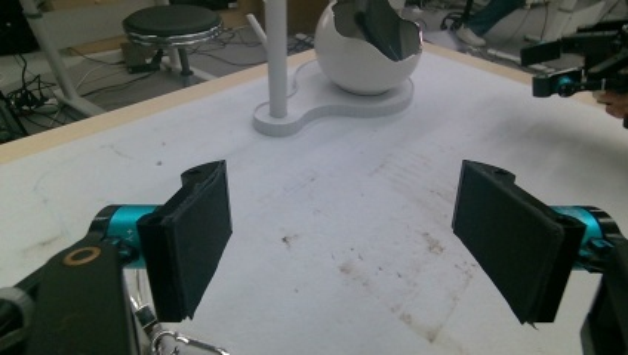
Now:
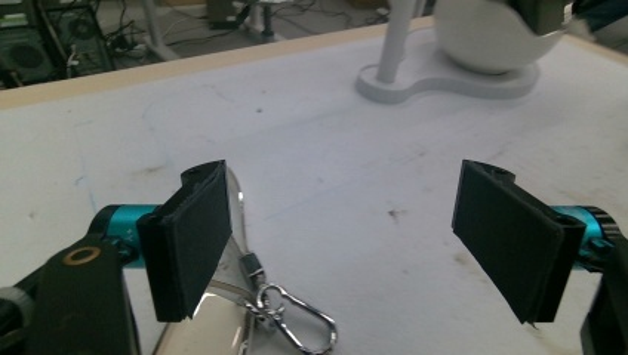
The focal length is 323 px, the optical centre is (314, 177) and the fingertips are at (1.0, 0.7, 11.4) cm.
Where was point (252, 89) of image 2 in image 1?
[152, 143]
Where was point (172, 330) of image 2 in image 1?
out of view
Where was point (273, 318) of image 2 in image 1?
out of view
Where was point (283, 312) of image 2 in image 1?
[179, 352]
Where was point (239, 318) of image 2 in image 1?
out of view
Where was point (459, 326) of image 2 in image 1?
[343, 329]
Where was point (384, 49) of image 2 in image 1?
[269, 88]
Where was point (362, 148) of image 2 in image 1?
[258, 183]
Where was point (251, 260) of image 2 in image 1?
[145, 313]
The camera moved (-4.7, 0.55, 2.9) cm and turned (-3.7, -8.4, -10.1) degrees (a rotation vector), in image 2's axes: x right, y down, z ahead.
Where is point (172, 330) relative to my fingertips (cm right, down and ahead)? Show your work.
In image 1: out of view, so can't triangulate
Depth ≈ 14.8 cm
Right of the camera = (x - centre x) · depth / focal length = (172 - 314) · 14.8 / 323 = -6.5 cm
Down from the camera = (y - centre y) · depth / focal length = (330 - 177) · 14.8 / 323 = 7.0 cm
From the fingertips = (right, down, depth) - fingertips = (-6.5, 7.0, 14.8) - (1.0, 0.7, 11.4) = (-7.5, 6.3, 3.4) cm
Between the fingers? no
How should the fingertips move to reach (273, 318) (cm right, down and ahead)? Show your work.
In image 1: out of view, so can't triangulate
Depth ≈ 15.6 cm
Right of the camera = (x - centre x) · depth / focal length = (273 - 314) · 15.6 / 323 = -2.0 cm
Down from the camera = (y - centre y) · depth / focal length = (318 - 177) · 15.6 / 323 = 6.8 cm
From the fingertips = (right, down, depth) - fingertips = (-2.0, 6.8, 15.6) - (1.0, 0.7, 11.4) = (-3.0, 6.1, 4.2) cm
Between the fingers? no
